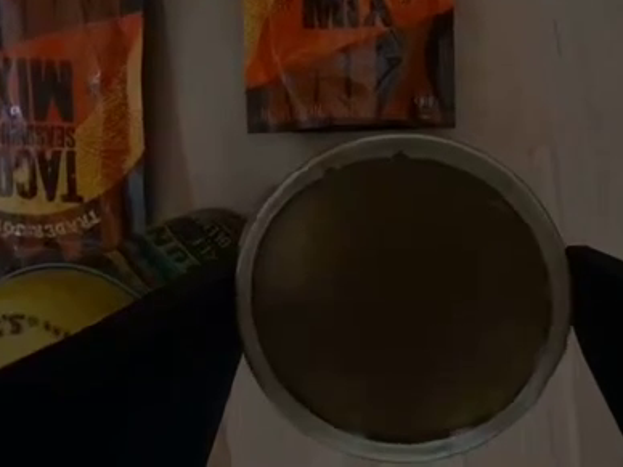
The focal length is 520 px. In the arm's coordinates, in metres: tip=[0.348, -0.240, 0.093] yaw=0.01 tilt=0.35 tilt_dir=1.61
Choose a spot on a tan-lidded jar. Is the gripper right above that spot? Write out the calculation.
Tan-lidded jar: pixel (399, 297)
Going straight down, the gripper lands at: (411, 273)
Offset right in the image ≈ -0.003 m
Offset up in the image ≈ -0.003 m
Image right, in the arm's axes = (cos(yaw), sin(yaw)) = (cos(0.01), sin(0.01)) = (1.000, 0.010)
Image up, in the arm's axes = (-sin(yaw), cos(yaw)) = (-0.010, 1.000)
Move = offset right · image right + offset up · image up = -0.003 · (1.000, 0.010) + (-0.003) · (-0.010, 1.000) = (-0.003, -0.003) m
New position = tip + move = (0.348, -0.240) + (-0.003, -0.003) = (0.345, -0.243) m
Length of the move = √((-0.003)² + (-0.003)²) = 0.004 m
Lined up (within 0.02 m)? 0.004 < 0.02, so yes
